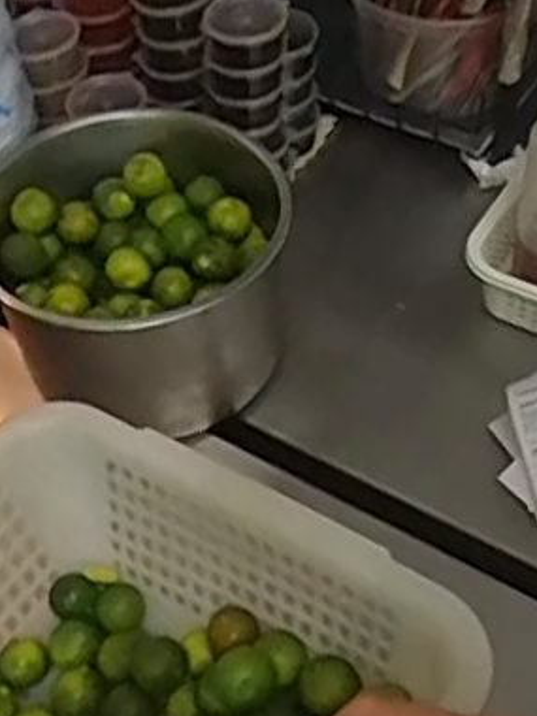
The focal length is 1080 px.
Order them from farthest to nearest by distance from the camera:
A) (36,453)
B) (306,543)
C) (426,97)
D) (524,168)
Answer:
(426,97)
(524,168)
(36,453)
(306,543)

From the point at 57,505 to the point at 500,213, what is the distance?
0.303 meters

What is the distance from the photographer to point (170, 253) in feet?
2.112

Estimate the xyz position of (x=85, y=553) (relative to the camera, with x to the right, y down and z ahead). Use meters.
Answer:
(-0.095, 0.102, 0.565)

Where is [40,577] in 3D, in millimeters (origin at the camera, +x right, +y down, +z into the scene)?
(-117, 113, 559)

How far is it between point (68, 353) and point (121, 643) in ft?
0.555

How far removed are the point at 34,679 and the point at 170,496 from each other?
0.116 meters

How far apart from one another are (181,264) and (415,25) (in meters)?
0.238

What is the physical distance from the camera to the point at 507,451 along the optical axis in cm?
60.4

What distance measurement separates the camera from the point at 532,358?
0.669 metres

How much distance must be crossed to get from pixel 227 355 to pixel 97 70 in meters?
0.255

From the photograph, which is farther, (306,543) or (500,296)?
(500,296)

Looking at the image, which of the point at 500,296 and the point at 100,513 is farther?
the point at 500,296

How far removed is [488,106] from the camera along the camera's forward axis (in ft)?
2.431

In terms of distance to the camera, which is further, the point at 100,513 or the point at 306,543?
the point at 100,513

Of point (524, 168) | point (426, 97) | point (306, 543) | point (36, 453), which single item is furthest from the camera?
point (426, 97)

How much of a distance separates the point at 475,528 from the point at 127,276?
0.244 meters

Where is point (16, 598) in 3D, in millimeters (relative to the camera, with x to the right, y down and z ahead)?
(-127, 122, 550)

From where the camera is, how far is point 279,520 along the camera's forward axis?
47.8cm

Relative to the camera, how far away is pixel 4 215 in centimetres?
63.7

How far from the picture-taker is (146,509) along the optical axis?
528mm

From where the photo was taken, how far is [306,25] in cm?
72.9

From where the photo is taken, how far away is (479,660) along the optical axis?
0.433 metres
